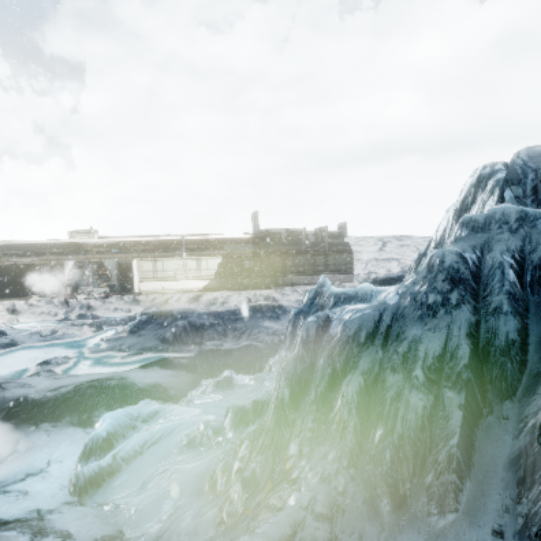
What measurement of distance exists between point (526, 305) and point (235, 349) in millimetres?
10151

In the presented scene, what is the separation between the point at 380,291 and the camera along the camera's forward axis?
28.0 feet

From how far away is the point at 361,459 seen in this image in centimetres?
384

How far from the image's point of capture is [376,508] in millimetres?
3545

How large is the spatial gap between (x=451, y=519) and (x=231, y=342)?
1563cm

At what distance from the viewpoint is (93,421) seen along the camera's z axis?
9.68 metres

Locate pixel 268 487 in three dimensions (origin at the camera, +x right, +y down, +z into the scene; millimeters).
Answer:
(-32, 2331, 4466)

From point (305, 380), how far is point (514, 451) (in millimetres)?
2052

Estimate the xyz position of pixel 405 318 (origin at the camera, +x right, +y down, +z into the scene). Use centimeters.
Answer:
(138, 54, 467)

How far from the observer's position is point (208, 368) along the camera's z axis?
510 inches

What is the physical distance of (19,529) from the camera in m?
5.41

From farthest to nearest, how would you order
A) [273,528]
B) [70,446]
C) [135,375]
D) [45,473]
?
[135,375] > [70,446] > [45,473] > [273,528]

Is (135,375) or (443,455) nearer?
(443,455)

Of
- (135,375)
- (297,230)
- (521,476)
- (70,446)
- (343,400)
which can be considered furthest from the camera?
(297,230)

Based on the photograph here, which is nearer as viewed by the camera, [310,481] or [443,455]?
[443,455]

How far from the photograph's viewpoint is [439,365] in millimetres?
4029

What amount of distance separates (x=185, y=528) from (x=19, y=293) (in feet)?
110

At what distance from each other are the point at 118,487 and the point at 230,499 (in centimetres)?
277

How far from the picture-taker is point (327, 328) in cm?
508

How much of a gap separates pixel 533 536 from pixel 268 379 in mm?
5758

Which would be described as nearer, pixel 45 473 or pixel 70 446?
pixel 45 473

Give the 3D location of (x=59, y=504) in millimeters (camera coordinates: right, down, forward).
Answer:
(-3329, 3699, 6253)

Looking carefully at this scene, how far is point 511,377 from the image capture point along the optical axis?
389 centimetres
